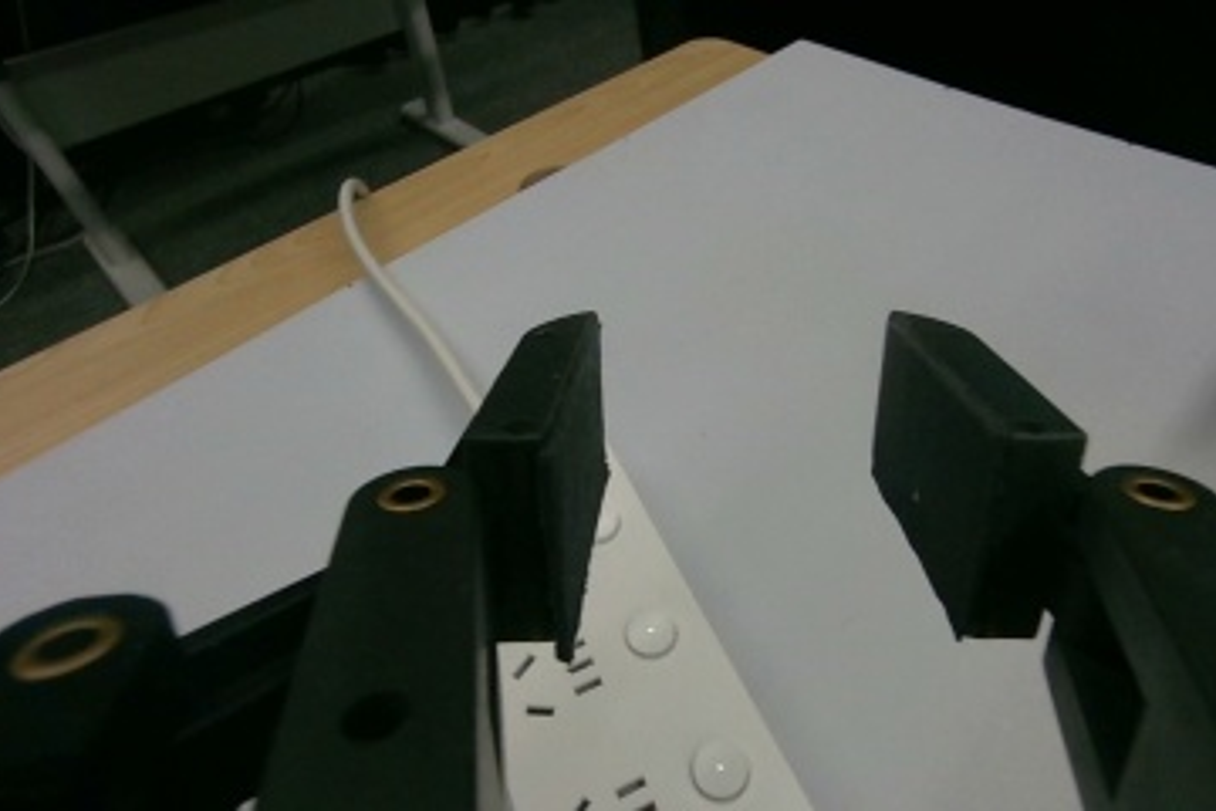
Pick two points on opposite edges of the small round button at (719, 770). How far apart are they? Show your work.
Actual span ~ 1.5 cm
Edge pixels: (694, 770), (751, 770)
Span in the image = 751 - 694 = 57 px
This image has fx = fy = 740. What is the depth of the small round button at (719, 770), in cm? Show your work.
Distance from the camera = focal length * actual span / span in the image = 740 * 1.5 / 57 = 19.5 cm
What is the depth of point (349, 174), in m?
1.68
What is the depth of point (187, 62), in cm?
131.2
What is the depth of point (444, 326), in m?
0.35
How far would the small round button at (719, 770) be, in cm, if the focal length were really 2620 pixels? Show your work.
Distance from the camera = focal length * actual span / span in the image = 2620 * 1.5 / 57 = 68.9 cm
